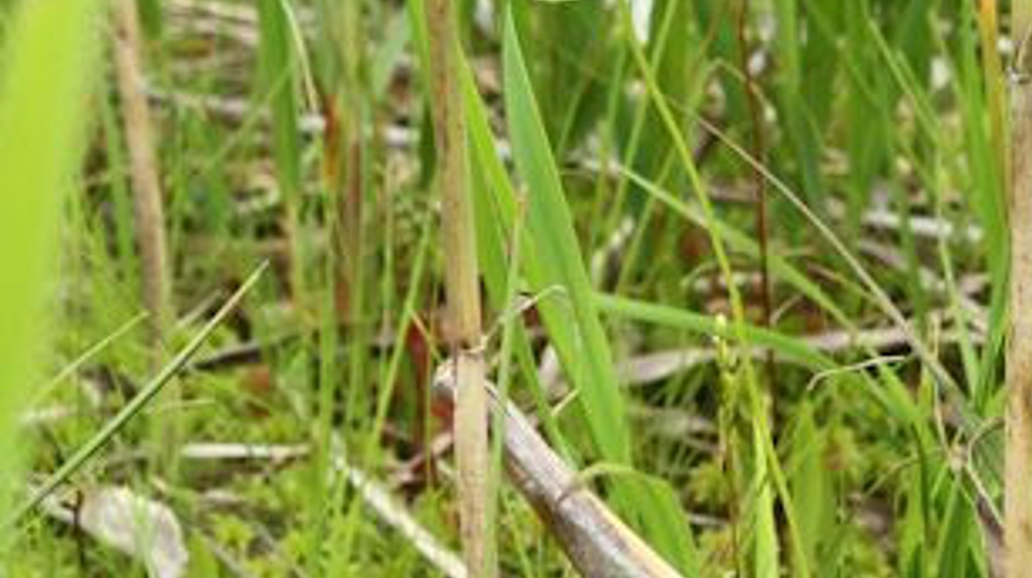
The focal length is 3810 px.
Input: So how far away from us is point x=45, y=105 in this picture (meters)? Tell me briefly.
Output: The distance from the camera to point x=45, y=105 is 0.325 meters.
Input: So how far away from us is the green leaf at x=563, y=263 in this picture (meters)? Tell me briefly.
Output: The distance from the camera to the green leaf at x=563, y=263 is 0.568 meters.
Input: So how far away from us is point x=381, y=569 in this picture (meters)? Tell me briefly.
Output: The distance from the camera to point x=381, y=569 is 0.740 meters.
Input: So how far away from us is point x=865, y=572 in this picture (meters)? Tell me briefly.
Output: The distance from the camera to point x=865, y=572 is 0.738 meters.
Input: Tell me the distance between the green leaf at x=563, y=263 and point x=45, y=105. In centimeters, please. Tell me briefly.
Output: The real-world distance between the green leaf at x=563, y=263 and point x=45, y=105 is approximately 24.7 centimeters.
